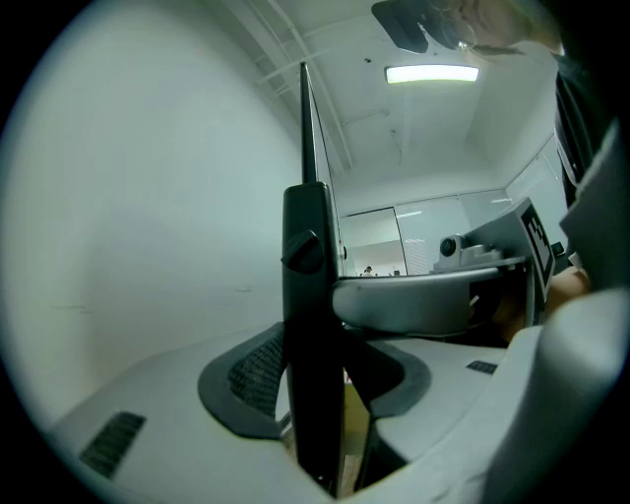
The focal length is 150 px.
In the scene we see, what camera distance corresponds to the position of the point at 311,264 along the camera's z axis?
3.76 inches

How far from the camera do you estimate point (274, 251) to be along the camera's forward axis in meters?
0.943

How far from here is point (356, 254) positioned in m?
2.687

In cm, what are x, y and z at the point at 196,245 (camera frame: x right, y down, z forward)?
(-46.1, -2.5, 48.7)

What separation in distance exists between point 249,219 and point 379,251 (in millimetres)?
2311

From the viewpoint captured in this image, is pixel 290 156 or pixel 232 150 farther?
pixel 290 156

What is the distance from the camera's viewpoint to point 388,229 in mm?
2325

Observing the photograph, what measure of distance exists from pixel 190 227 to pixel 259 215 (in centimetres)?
43.5

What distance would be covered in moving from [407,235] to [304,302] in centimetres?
247.8

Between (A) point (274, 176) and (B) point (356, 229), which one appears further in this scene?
(B) point (356, 229)

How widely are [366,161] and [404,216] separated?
1256 millimetres

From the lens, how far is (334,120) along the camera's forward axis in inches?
64.23

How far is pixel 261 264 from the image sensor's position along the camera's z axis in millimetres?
809

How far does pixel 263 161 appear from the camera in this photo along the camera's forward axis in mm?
957

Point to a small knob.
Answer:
[300, 251]

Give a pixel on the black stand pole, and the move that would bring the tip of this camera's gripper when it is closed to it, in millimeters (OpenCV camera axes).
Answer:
(310, 295), offset (-11, -25, -16)

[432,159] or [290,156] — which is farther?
[432,159]

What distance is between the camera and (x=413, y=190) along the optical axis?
2.103 meters

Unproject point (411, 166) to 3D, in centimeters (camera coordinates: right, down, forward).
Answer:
(170.6, -150.8, 213.7)
